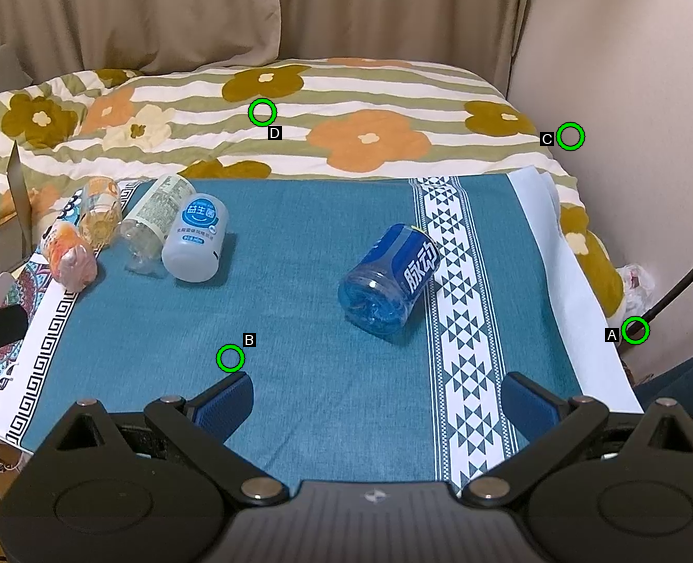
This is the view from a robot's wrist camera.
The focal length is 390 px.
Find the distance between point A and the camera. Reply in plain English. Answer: Maybe 57 centimetres.
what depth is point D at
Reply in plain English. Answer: The depth is 96 centimetres.
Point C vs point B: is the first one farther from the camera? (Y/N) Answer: Y
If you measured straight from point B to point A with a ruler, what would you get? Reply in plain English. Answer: That's roughly 68 centimetres.
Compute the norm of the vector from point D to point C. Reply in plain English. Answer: Looks like 84 centimetres.
